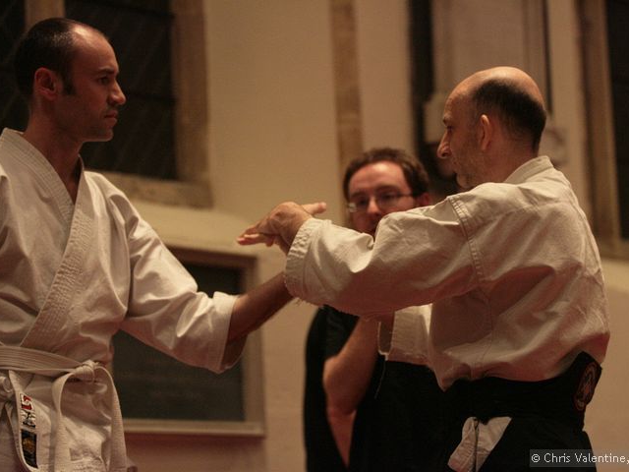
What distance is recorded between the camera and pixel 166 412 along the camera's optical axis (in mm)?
8796

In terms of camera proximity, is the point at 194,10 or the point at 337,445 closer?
the point at 337,445

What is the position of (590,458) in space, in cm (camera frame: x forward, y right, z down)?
(462, 63, 51)

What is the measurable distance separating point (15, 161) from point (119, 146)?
4439 millimetres

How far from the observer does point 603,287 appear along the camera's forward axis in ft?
15.8

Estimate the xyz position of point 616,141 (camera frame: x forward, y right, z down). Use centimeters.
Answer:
(1298, 195, -61)

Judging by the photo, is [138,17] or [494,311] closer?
[494,311]

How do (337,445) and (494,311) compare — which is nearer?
(494,311)

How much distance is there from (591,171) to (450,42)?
7.05 ft

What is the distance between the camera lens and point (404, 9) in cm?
1064

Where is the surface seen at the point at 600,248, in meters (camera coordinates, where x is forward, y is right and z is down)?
(12.10, 1.72, 0.07)

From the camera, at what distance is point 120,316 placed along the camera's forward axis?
210 inches

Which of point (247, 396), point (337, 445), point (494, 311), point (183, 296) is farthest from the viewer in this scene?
point (247, 396)

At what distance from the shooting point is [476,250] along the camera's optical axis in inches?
178

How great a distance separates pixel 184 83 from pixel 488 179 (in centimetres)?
539

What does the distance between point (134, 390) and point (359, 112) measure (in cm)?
208

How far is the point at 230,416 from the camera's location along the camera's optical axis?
9159mm

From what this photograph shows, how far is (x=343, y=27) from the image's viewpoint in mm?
10001

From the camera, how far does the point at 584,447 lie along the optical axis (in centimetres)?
464

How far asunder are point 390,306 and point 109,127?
1.17 meters

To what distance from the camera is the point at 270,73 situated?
10.0m

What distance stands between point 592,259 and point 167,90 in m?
5.66

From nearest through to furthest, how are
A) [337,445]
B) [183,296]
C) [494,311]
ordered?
[494,311], [183,296], [337,445]
